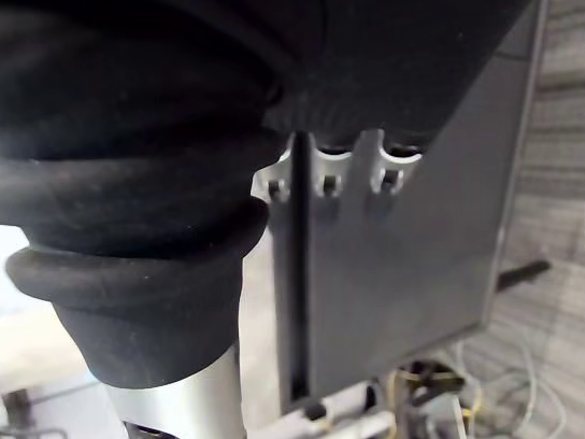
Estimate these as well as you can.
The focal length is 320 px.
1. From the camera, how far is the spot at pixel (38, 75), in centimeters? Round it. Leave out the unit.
7
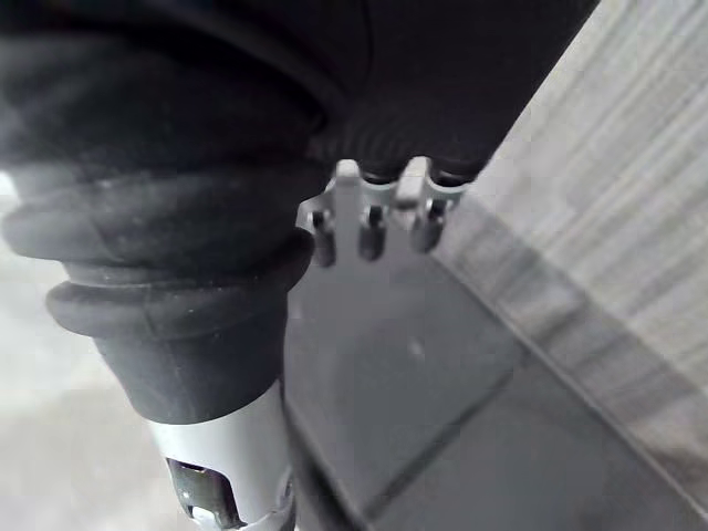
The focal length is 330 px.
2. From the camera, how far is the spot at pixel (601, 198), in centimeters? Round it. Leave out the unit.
53
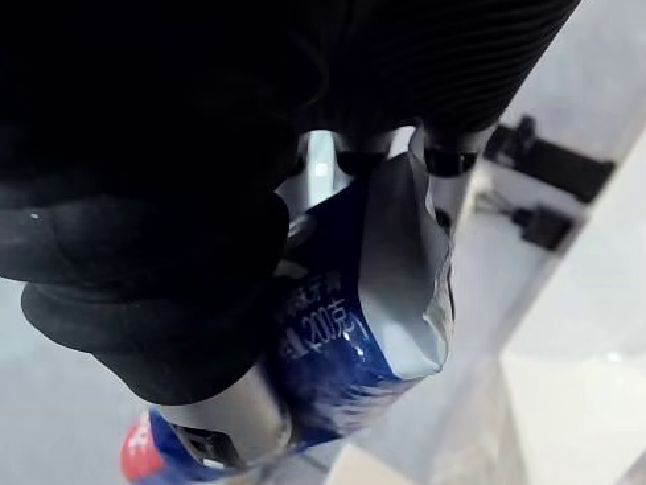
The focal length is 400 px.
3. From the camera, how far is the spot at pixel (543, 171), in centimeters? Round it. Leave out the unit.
48
